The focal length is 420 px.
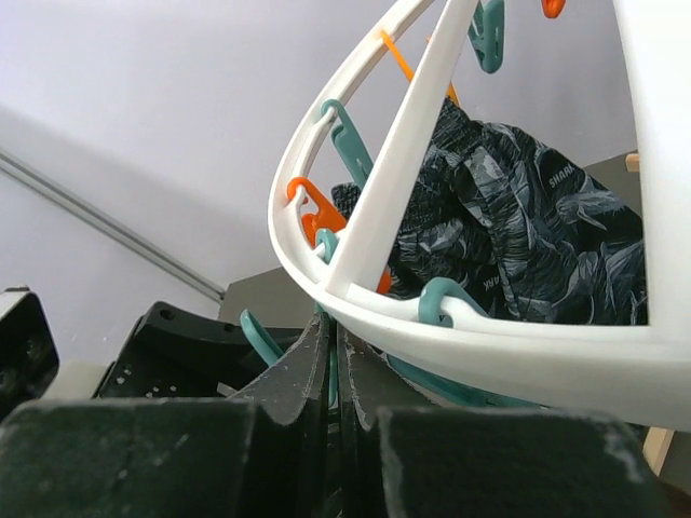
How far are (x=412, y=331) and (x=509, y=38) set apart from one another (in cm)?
51.5

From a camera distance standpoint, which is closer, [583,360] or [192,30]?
[583,360]

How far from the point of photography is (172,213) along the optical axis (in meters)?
0.876

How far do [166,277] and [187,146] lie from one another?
0.415 metres

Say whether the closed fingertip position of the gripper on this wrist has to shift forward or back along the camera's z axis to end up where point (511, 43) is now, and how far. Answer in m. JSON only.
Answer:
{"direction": "forward", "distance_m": 0.359}

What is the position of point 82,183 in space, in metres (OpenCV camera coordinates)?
(-0.523, -0.157, 0.834)

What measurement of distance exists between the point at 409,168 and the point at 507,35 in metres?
0.442

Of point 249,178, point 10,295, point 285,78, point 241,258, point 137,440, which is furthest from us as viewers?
point 241,258

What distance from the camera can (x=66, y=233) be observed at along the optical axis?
0.855 m

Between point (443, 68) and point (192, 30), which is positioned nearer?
point (443, 68)

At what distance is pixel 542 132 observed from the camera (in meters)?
0.603

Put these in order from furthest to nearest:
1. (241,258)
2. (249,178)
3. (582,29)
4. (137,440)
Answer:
(241,258) > (249,178) > (582,29) > (137,440)

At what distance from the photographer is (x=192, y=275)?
1.056 m

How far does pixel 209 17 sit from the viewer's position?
534 mm

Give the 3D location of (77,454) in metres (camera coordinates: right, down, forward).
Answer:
(-0.020, 0.015, 0.032)

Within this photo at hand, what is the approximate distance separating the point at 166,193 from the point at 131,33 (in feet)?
1.046

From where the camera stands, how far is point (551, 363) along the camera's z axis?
0.100 meters

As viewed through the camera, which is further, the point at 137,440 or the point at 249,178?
the point at 249,178

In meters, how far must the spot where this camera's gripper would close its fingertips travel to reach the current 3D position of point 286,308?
0.756

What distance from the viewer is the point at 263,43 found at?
0.551 meters

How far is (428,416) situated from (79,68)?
76.9cm

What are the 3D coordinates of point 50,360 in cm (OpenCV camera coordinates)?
(-12.8, 4.3, 18.2)

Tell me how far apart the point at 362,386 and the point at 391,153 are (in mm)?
109

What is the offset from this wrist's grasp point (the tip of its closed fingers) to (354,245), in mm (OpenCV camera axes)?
(7, -26, 3)

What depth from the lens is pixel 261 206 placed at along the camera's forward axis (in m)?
0.822

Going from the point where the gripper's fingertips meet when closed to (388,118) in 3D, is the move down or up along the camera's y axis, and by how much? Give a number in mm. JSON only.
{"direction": "up", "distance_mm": 232}

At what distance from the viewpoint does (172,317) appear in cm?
21.4
